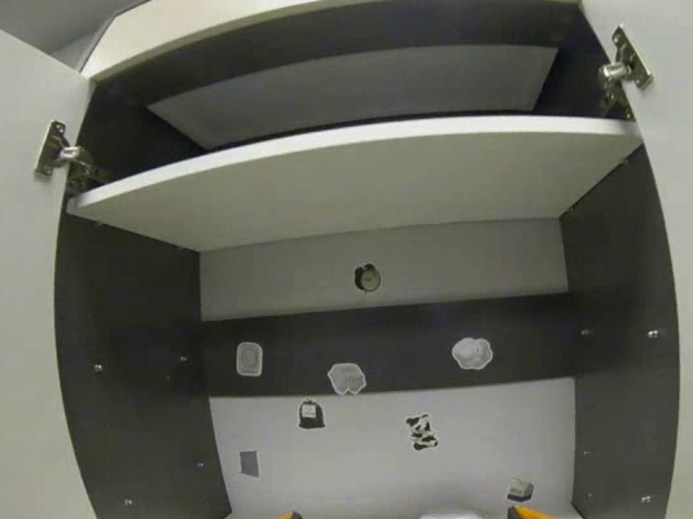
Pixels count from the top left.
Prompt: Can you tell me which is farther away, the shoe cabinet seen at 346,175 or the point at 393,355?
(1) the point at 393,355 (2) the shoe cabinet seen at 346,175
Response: (1) the point at 393,355

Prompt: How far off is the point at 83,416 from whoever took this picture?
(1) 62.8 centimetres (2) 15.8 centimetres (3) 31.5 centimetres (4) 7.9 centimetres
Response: (3) 31.5 centimetres

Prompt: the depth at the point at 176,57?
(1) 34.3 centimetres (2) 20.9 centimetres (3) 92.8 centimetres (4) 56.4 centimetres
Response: (1) 34.3 centimetres

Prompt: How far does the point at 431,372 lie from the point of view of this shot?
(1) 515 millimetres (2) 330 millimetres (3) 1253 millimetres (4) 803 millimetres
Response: (1) 515 millimetres

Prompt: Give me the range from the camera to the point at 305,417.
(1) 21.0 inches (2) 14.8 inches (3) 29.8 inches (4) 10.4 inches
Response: (1) 21.0 inches

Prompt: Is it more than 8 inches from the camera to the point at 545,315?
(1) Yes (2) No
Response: (1) Yes

